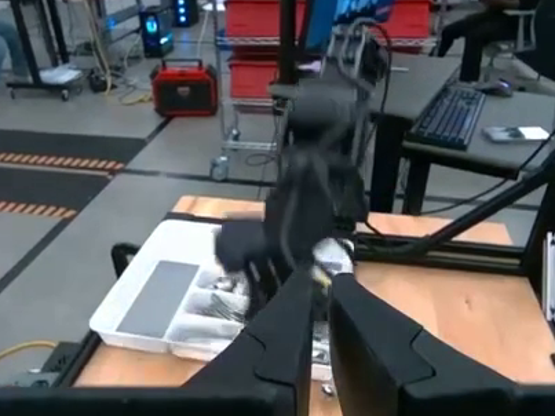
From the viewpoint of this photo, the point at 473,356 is 68 cm away.
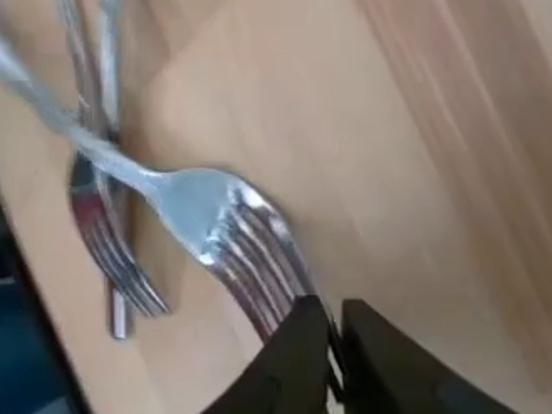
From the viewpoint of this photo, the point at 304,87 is 11 cm away.
